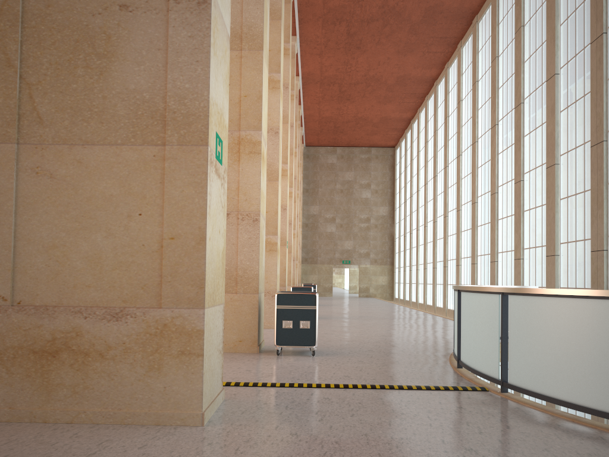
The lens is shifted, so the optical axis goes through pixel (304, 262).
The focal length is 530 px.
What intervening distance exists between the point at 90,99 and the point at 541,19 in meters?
21.4

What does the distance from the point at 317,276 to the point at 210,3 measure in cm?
5407

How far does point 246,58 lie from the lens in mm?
13410

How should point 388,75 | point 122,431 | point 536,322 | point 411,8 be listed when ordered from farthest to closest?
point 388,75
point 411,8
point 536,322
point 122,431

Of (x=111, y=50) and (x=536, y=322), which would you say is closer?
(x=111, y=50)

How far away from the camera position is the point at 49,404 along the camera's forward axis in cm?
661

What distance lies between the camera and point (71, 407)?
6.60 metres

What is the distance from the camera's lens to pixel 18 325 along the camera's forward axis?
262 inches

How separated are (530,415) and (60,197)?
6.97 m

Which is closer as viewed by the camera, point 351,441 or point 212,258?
point 351,441

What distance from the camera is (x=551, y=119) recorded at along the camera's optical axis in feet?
67.5

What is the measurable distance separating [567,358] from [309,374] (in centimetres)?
468

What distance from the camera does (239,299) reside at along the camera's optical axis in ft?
43.3

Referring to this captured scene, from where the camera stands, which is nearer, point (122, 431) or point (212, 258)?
point (122, 431)

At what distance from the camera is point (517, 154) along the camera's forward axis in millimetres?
23953

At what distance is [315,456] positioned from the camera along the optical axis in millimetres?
5480

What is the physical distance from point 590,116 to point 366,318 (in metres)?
13.1

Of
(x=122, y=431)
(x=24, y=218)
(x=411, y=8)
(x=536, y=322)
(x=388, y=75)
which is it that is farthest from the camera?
(x=388, y=75)

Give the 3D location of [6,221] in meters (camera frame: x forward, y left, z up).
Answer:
(6.69, 3.79, 0.53)

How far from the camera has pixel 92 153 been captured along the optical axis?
6736 millimetres

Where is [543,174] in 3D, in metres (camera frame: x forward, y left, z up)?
(21.53, -9.79, 3.61)

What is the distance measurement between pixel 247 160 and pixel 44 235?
723cm

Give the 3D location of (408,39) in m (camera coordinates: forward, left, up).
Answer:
(33.68, -6.64, 14.29)
